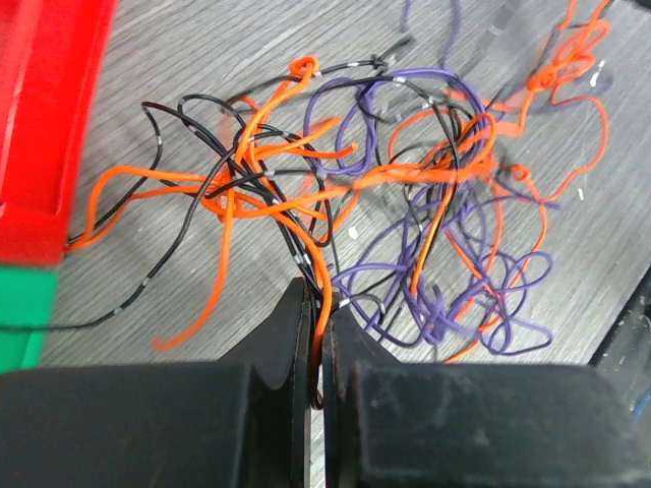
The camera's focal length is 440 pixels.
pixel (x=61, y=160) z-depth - 13.0 centimeters
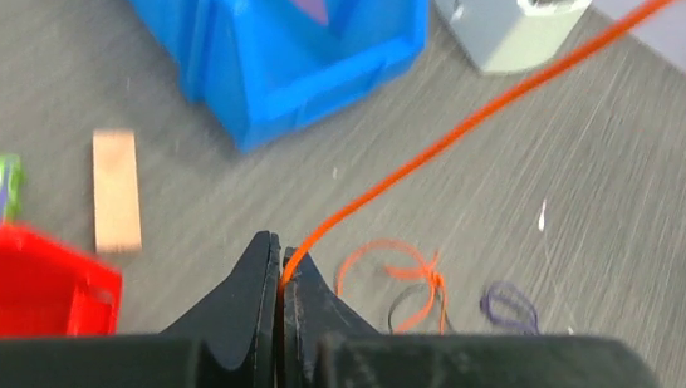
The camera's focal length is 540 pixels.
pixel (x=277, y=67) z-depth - 40.4 centimeters
